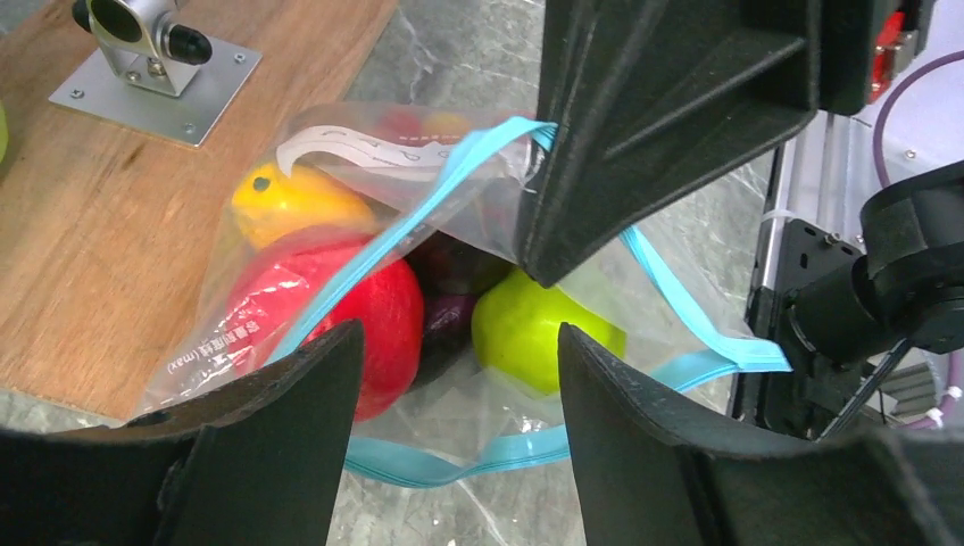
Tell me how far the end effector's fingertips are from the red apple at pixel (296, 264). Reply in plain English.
From the end effector fingertips to the red apple at pixel (296, 264) it is 7.4 cm.
